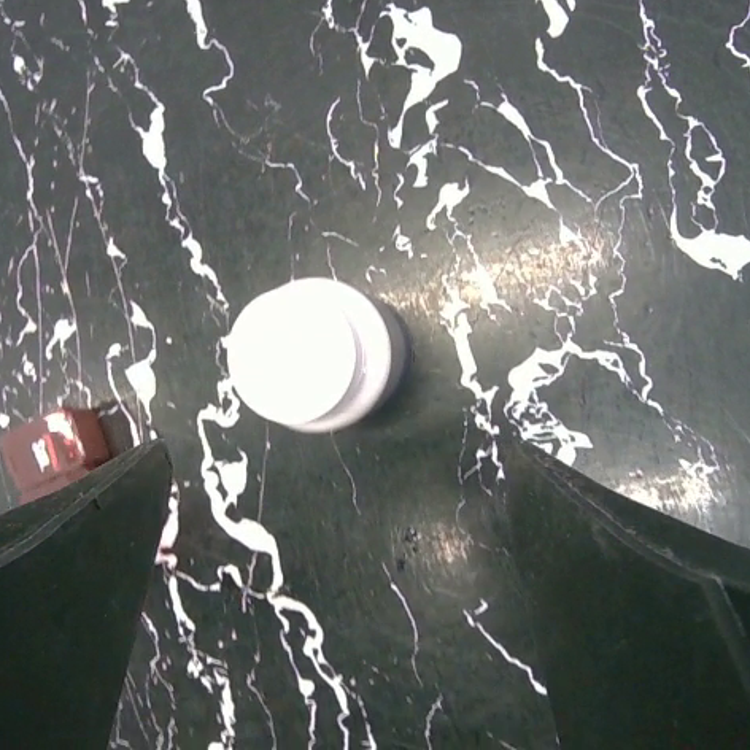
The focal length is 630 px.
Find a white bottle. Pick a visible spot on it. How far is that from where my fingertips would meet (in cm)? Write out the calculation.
Where the fingertips would meet: at (334, 457), depth ≈ 14.9 cm
White bottle: at (317, 356), depth ≈ 17.7 cm
Forward = object depth - fingertip depth = 17.7 - 14.9 = 2.8 cm
Right of the fingertips ≈ -0.5 cm
Down from the fingertips ≈ -2.5 cm
Straight-line distance = √(forward² + right² + down²) = √(2.8² + (-0.5)² + (-2.5)²) = 3.8 cm
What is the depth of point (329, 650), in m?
0.272
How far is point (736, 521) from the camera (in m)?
0.233
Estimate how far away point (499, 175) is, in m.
0.249
